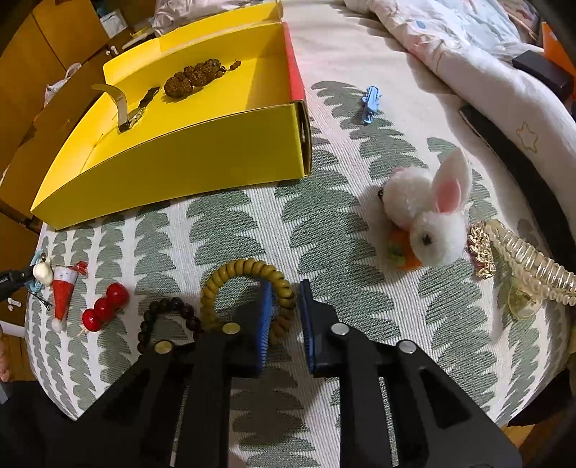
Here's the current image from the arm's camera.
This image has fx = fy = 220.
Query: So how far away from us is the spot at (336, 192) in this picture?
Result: Approximately 13.5 centimetres.
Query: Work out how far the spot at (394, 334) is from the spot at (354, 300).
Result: Approximately 3.1 centimetres.
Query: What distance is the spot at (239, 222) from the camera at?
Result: Approximately 13.6 centimetres.
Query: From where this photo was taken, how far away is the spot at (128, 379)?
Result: Approximately 4.6 centimetres.
